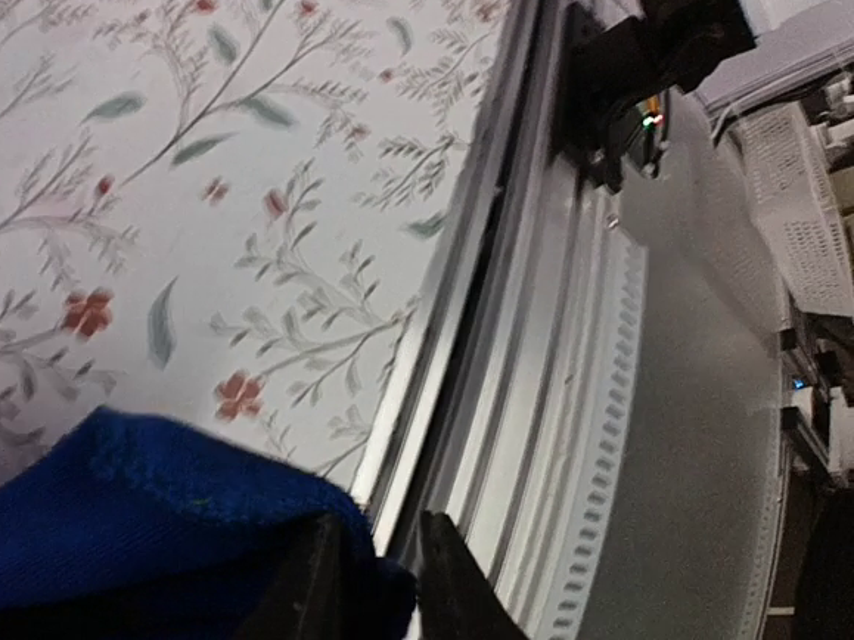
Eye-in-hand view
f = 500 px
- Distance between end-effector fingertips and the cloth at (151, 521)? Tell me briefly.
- About 45mm straight-line.
